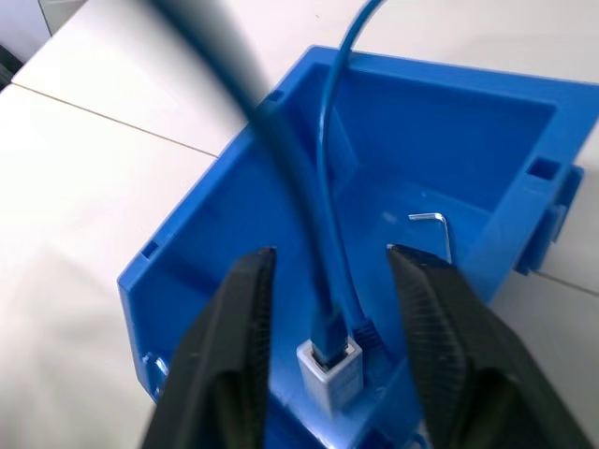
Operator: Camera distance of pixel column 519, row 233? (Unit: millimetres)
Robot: 107
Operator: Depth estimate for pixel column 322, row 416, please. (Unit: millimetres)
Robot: 170
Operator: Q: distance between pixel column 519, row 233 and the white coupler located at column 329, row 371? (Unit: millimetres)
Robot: 75
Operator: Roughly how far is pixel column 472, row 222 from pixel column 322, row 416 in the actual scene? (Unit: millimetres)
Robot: 122
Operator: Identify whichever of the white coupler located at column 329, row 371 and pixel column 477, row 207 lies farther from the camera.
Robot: pixel column 477, row 207
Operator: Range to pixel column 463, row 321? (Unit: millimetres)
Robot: 64
